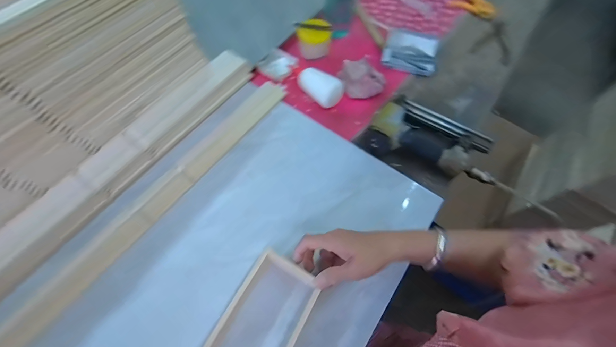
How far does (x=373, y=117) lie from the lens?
60.1 cm

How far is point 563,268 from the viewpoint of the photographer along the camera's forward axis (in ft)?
0.866

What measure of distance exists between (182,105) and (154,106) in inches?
2.02

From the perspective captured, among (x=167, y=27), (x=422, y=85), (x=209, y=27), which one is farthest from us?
(x=209, y=27)

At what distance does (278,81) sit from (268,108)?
129 millimetres

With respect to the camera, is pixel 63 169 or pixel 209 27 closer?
pixel 63 169

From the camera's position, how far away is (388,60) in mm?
674

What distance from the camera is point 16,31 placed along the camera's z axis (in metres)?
0.362

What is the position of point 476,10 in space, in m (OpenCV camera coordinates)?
(0.492, -0.476, 0.792)

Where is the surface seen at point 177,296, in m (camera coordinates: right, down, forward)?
(-0.219, 0.207, 0.454)

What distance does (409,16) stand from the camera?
0.796 metres

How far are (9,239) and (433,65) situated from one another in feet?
3.059

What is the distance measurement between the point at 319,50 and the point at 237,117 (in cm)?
28.3

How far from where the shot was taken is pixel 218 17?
764 mm

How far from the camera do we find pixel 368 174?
530 millimetres

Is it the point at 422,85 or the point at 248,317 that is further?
the point at 422,85

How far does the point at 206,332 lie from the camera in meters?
0.439

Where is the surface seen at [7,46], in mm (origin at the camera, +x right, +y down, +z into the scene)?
(-395, -167, 356)

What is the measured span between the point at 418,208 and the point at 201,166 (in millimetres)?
431

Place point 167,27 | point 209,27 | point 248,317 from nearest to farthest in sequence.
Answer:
point 248,317 < point 167,27 < point 209,27

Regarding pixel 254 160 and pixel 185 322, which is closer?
pixel 185 322

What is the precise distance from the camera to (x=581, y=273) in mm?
249

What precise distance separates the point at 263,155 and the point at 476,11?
0.766m
